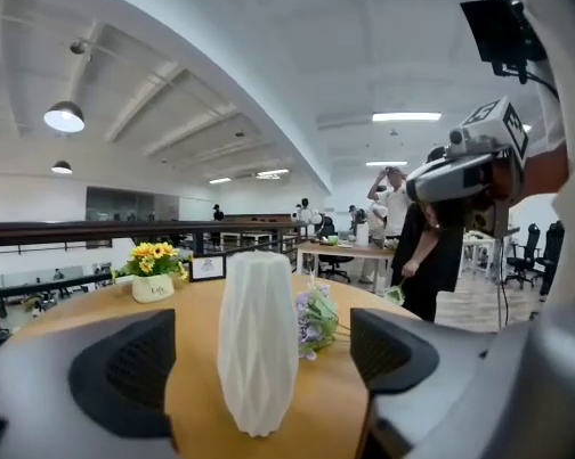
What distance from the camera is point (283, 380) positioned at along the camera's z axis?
0.380ft

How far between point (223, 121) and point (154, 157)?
3.06 meters

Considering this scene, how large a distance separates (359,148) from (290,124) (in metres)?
3.29

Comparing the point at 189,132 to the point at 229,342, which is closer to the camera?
the point at 229,342

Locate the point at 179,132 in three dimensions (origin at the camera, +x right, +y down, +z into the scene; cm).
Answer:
(-257.8, -241.6, 338.9)

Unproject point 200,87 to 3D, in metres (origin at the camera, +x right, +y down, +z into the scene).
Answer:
(-1.388, -2.425, 2.164)

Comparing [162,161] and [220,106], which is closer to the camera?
[220,106]

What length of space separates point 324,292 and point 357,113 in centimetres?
410.2

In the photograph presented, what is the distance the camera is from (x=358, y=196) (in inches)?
219.72

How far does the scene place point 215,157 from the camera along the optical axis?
4793 millimetres

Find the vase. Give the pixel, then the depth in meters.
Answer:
(257, 343), 0.108 meters

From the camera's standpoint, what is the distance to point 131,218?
154.16 inches

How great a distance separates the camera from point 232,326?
0.11 metres

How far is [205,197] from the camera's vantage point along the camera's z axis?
5624 mm

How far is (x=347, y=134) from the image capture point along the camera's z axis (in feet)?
12.98

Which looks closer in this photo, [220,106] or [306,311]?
[306,311]

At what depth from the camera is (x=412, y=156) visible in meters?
4.75

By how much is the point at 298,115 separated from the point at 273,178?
3.29m
